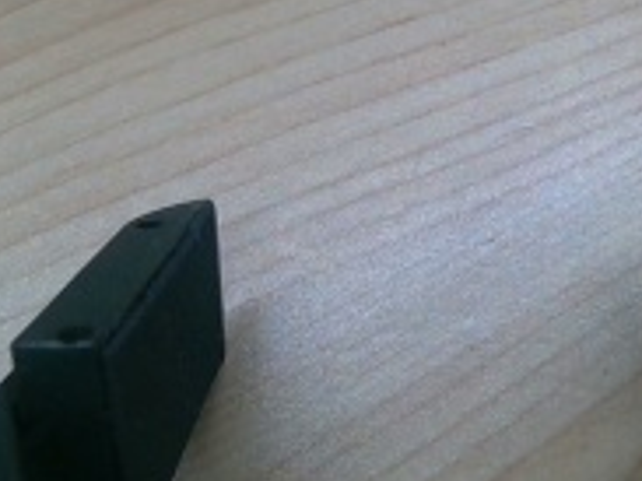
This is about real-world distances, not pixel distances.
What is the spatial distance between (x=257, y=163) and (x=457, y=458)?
54 mm

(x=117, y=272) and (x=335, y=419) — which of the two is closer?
(x=117, y=272)

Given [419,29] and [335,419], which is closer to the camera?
[335,419]

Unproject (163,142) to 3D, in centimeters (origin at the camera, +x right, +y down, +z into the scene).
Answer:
(-2.5, -1.6, 12.5)

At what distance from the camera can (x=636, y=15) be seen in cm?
13.2

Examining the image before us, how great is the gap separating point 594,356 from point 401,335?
2.7 cm

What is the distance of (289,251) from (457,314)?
0.087 feet

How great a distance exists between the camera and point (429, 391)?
10.3cm

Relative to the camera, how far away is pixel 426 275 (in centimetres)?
11.1

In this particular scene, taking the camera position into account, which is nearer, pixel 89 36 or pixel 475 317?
pixel 475 317

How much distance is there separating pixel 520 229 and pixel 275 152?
0.04m

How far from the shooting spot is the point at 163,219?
3.51 inches

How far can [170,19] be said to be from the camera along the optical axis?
13.8 cm

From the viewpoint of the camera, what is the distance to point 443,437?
0.10m

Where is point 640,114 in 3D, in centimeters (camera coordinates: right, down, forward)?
(5.3, -2.1, 12.2)

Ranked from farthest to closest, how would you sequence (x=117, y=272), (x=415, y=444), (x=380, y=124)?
(x=380, y=124) → (x=415, y=444) → (x=117, y=272)

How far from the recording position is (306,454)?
10.1 cm

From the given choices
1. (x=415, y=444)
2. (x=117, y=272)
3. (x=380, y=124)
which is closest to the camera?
(x=117, y=272)

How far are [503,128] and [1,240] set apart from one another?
0.262 ft

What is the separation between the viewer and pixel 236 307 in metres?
0.11

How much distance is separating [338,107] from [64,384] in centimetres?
7.4

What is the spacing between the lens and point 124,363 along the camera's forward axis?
6.8 centimetres

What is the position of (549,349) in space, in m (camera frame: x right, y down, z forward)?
(0.032, 0.015, 0.105)
